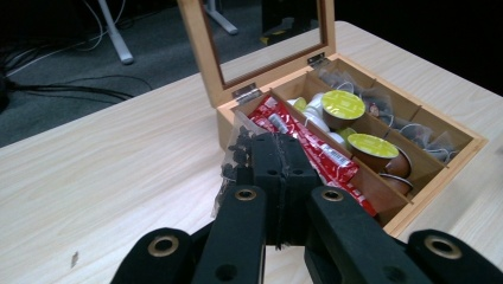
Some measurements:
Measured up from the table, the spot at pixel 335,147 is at 0.073 metres.
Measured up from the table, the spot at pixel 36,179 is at 0.000 metres.
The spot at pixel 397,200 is 0.068 metres above the table.
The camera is 0.296 metres above the table.
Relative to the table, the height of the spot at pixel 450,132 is 0.068 metres.
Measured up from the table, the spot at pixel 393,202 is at 0.062 metres.
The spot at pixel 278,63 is 0.089 metres above the table.
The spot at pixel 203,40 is 0.146 metres above the table.
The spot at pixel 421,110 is 0.072 metres above the table.
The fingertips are 0.205 metres off the table.
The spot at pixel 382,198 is 0.055 metres above the table.
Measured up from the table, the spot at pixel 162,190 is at 0.000 metres.
